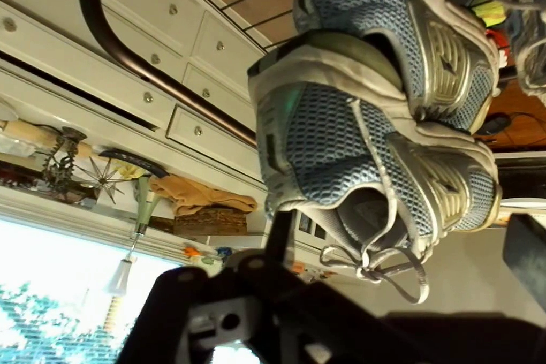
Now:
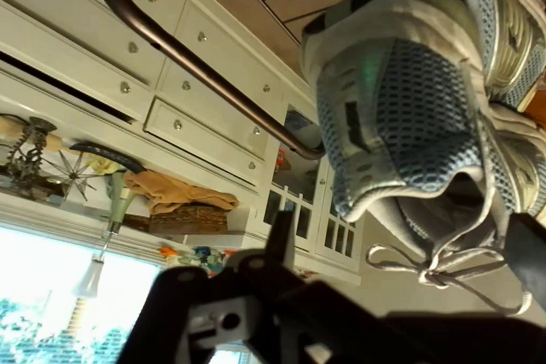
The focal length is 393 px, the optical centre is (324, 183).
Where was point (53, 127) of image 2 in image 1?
[84, 136]
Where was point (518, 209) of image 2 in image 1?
[431, 215]
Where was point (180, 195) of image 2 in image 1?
[201, 198]
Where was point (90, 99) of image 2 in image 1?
[116, 109]
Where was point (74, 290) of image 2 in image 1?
[105, 288]
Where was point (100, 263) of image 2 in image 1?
[129, 263]
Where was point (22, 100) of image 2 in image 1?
[55, 111]
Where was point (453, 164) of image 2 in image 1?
[347, 182]
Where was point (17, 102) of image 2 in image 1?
[51, 114]
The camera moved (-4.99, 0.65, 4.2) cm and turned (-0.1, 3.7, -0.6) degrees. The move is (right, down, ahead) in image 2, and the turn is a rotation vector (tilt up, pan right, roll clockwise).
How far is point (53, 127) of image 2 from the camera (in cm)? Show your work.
Match in image 1: (84, 136)
Lens distortion: small
Without the rotation = (84, 136) rotated by (0.1, -3.7, 0.6) degrees = (48, 130)
Shift in x = 48 - 53 = -5 px, too small to triangulate
Depth ≈ 133.4 cm
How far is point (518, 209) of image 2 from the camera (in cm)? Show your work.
Match in image 1: (431, 215)
Lens distortion: small
Without the rotation = (431, 215) rotated by (0.1, -3.7, 0.6) degrees = (404, 215)
Shift in x = 404 - 518 = -114 px
Pixels from centre = 404 - 324 = 80 px
Depth = (focal length · move right - pixels from centre · move ahead) / shift = (393 · (-4.99) - 80 · 4.2) / (-114) = (-1961.07 - 336) / (-114) = -2297.07 / (-114) = 20.1 cm
